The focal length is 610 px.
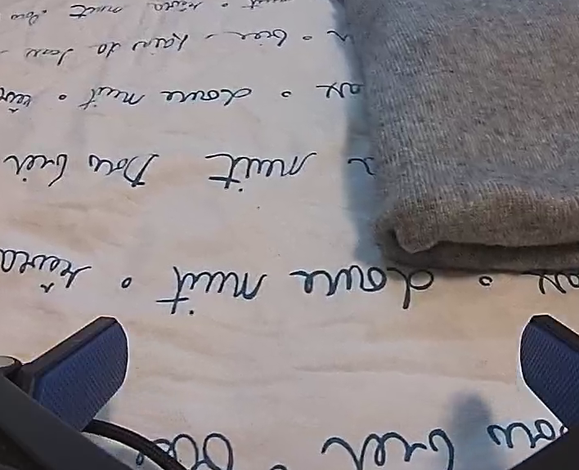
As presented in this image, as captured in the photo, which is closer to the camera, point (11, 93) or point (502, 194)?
point (502, 194)

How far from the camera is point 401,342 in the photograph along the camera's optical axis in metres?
0.190

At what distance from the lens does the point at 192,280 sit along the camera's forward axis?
0.704 feet

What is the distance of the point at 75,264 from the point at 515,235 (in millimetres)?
159

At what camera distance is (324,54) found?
1.107 feet

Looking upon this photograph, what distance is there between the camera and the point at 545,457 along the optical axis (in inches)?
2.72

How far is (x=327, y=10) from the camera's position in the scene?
1.268 feet

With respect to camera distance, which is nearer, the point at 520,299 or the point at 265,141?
the point at 520,299

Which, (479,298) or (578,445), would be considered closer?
(578,445)

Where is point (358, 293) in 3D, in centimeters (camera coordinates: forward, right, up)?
(20.5, 2.3, -2.0)

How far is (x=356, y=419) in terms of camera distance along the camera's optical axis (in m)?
0.170

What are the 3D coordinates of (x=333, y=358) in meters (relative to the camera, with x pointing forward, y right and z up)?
(0.187, 0.013, -0.038)

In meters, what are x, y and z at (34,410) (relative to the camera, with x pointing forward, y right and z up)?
(0.083, -0.038, -0.027)

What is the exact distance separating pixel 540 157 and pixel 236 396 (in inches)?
5.75

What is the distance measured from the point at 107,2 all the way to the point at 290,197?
282 mm

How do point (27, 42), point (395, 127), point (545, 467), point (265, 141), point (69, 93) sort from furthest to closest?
point (27, 42) → point (69, 93) → point (265, 141) → point (395, 127) → point (545, 467)

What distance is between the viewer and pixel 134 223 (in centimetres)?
23.7

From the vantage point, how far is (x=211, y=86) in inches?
12.55

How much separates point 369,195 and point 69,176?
0.436 ft

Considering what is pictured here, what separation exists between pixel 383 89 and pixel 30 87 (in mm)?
213

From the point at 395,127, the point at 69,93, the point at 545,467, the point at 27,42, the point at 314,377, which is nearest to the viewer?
the point at 545,467

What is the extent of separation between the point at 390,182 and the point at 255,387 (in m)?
0.083

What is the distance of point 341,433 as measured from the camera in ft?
0.547
